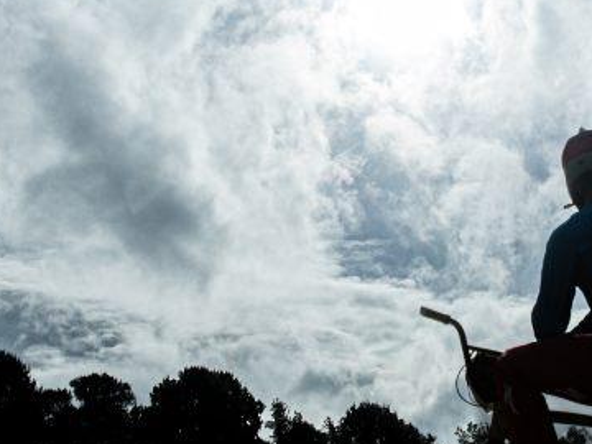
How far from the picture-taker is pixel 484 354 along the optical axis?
6998 mm

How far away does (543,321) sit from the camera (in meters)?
6.26

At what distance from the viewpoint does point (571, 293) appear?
6238mm

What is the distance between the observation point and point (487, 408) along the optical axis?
7.02m
